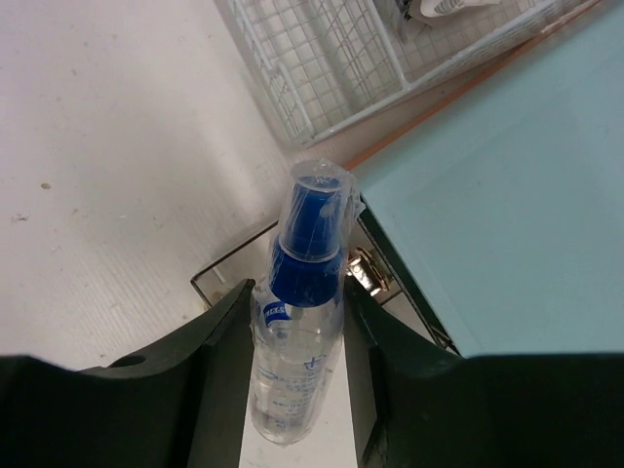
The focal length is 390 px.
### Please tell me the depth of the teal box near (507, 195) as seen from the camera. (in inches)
6.1 in

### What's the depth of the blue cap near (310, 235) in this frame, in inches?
4.6 in

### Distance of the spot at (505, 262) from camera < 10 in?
yes

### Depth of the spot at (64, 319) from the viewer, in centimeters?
26.7 cm

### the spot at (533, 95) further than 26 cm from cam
no

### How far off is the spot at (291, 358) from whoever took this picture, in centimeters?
13.2 cm

